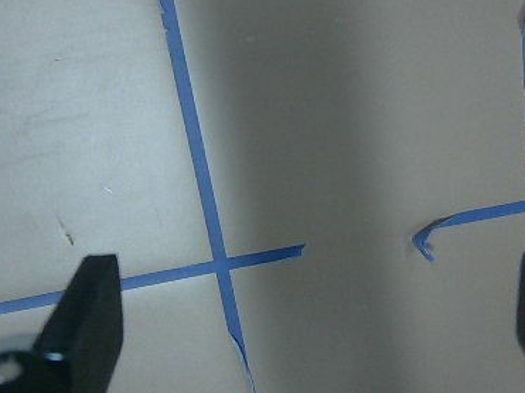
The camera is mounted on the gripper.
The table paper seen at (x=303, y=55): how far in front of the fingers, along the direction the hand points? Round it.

30 cm

